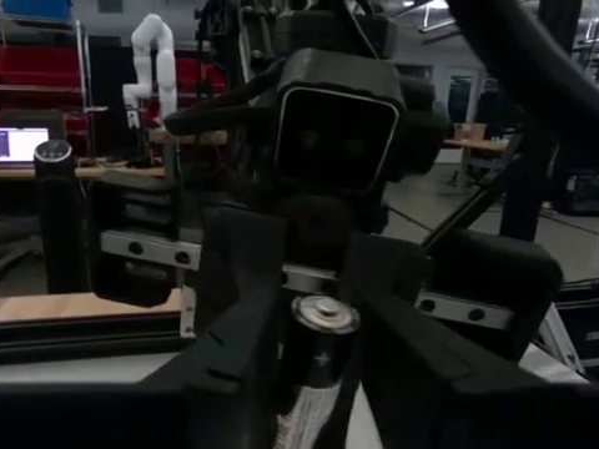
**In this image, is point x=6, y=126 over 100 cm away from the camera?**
yes

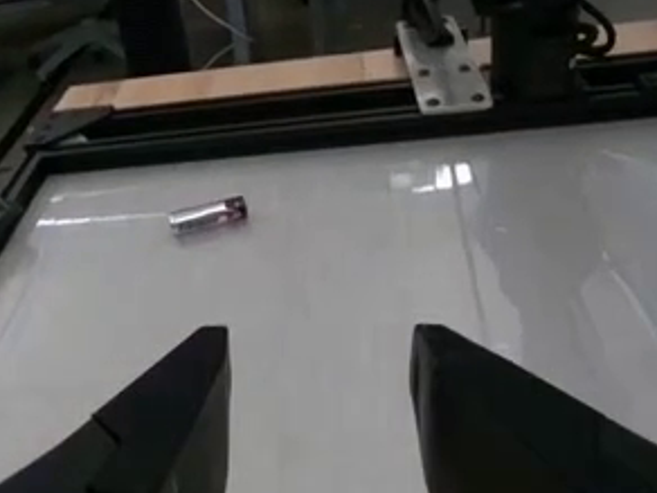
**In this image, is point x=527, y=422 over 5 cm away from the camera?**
yes

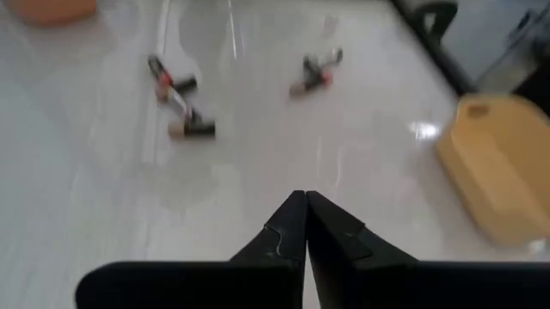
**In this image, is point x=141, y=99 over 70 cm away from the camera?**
no

